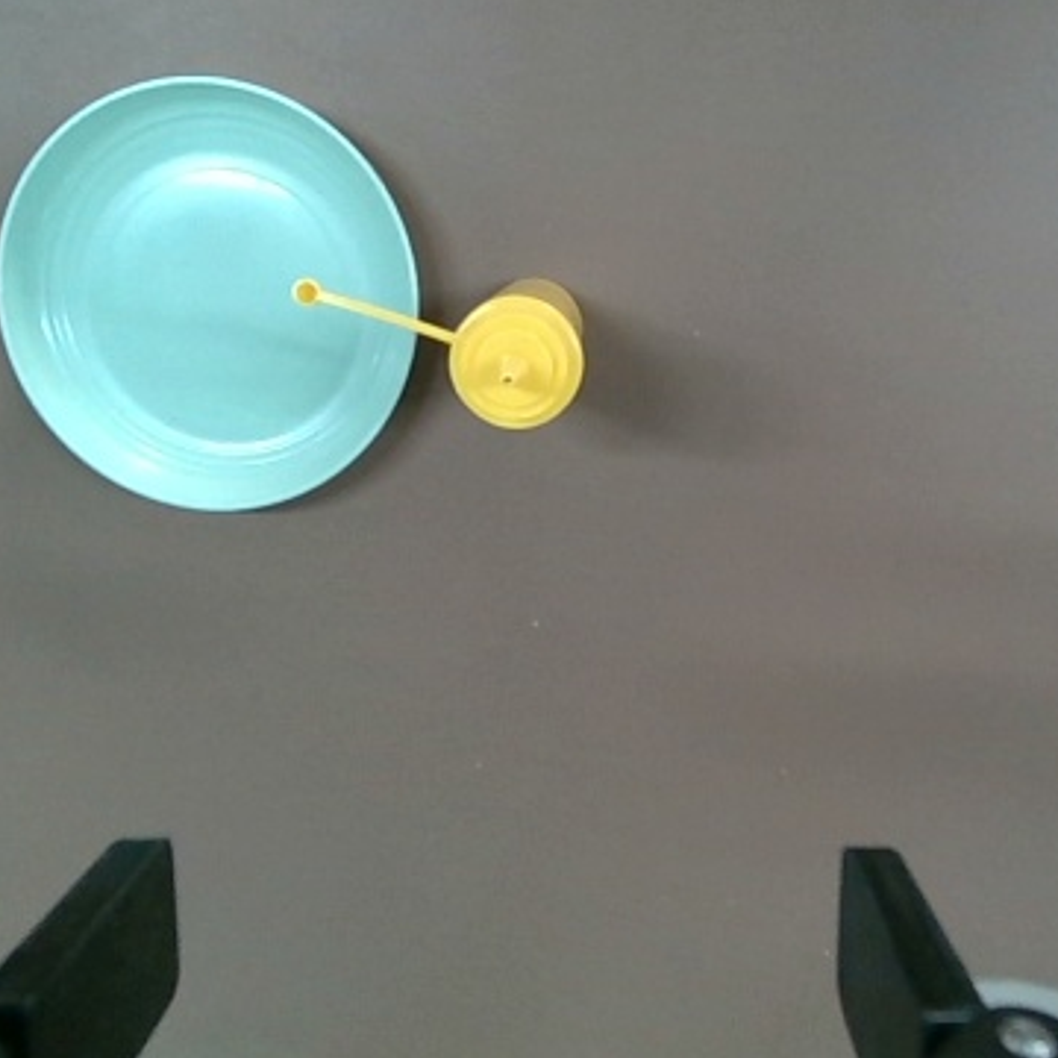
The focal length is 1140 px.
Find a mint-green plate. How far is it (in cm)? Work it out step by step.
Pixel: (168, 216)
Endpoints: (207, 77), (207, 509)
Apparent size = 509 - 77 = 432 px
Real size ~ 20.0 cm
Depth = focal length * real size / apparent size = 1140 * 20.0 / 432 = 52.8 cm
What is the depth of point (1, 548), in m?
0.58
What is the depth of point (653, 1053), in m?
0.62
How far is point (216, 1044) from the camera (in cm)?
62.9
